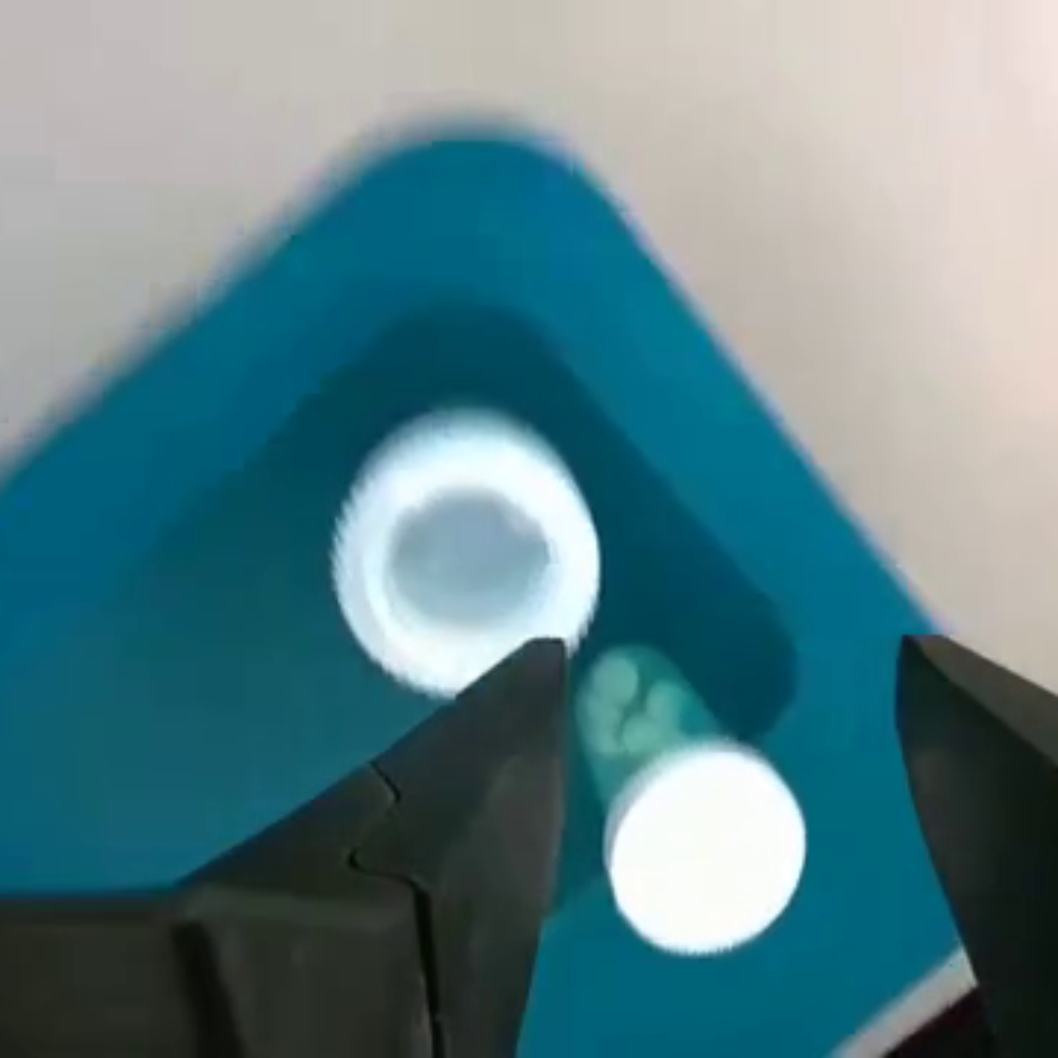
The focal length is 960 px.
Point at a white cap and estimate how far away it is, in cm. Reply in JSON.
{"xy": [703, 847], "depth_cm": 13.0}
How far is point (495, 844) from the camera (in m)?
0.073
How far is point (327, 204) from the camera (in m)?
0.164
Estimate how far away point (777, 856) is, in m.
0.132
